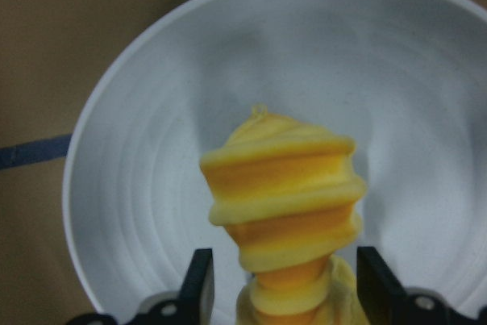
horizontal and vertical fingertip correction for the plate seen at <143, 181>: Left 6 cm; up 3 cm.
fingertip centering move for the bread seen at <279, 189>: Left 0 cm; up 4 cm.
